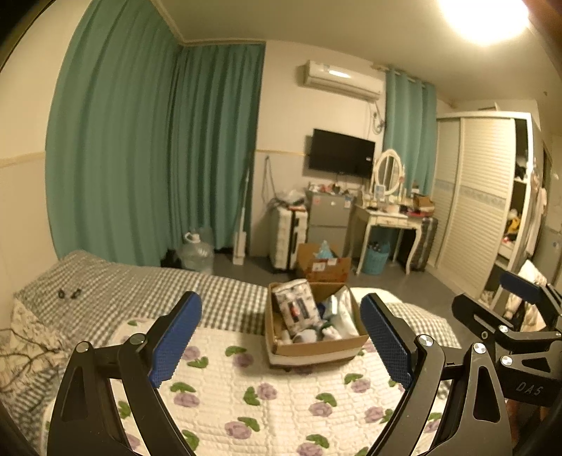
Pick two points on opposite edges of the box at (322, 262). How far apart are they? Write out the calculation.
True span ≈ 46.8 cm
Edge pixels: (296, 262), (350, 264)
Span in pixels = √((350 − 296)² + (264 − 262)²) = 54 px
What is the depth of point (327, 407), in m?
0.322
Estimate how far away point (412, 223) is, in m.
1.967
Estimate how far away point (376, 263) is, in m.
2.074
